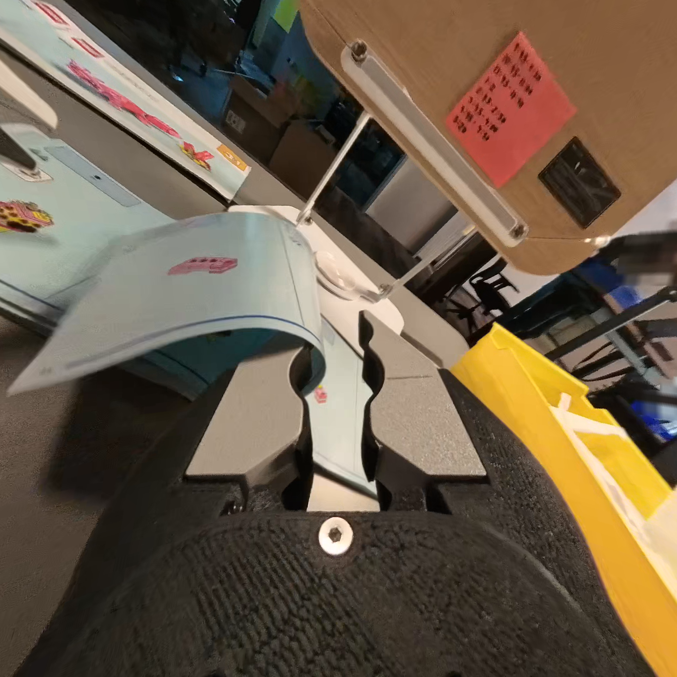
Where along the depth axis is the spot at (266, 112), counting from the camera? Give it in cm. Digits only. 229.9
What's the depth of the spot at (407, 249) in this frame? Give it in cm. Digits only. 406.4
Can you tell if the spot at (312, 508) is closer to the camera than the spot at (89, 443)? Nope.
